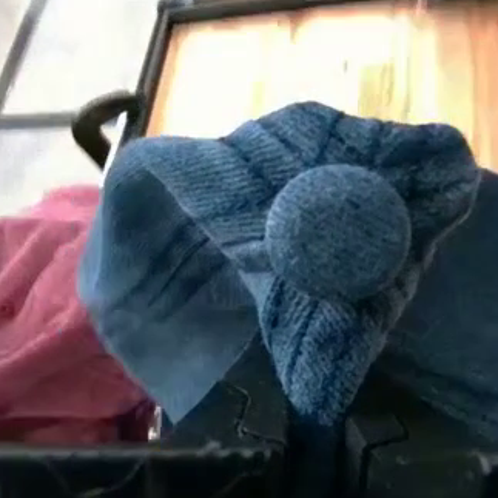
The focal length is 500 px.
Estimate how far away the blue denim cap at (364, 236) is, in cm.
8.1
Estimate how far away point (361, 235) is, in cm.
7.2
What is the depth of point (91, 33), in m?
2.037
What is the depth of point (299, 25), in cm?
59.6
